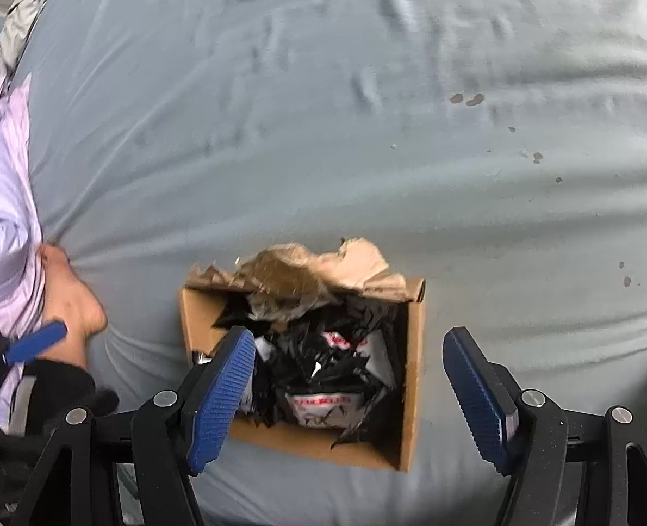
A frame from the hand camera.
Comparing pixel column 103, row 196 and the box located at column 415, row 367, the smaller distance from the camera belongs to the box located at column 415, row 367.
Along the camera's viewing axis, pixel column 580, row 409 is 21.3 cm out.
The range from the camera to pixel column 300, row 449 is 23.4 cm.
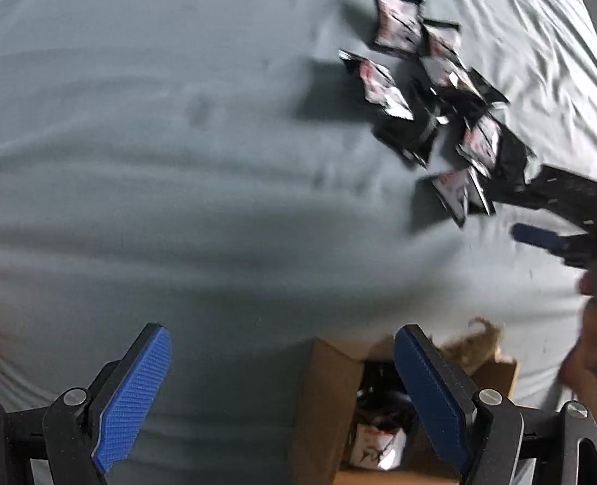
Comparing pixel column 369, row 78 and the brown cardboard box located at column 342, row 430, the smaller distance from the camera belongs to the brown cardboard box located at column 342, row 430.
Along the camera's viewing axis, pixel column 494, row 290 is 32.0 cm out.
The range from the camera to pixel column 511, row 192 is 21.2 cm.
